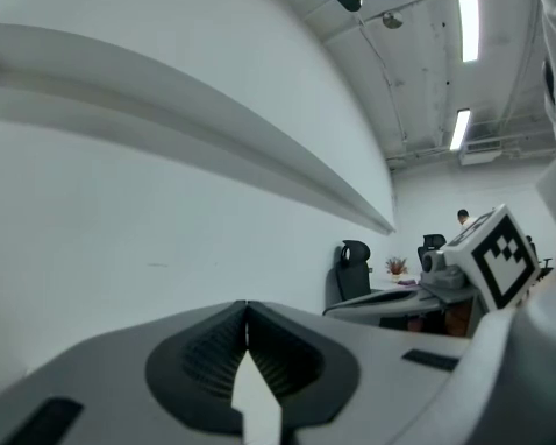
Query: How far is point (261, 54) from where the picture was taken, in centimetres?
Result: roughly 48.2 centimetres
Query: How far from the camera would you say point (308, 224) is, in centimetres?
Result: roughly 91.0 centimetres
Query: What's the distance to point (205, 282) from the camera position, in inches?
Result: roughly 18.1 inches
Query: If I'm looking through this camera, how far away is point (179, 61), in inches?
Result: roughly 10.2 inches
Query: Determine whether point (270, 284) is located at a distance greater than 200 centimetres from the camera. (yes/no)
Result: no
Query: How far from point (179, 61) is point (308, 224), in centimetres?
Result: roughly 82.9 centimetres
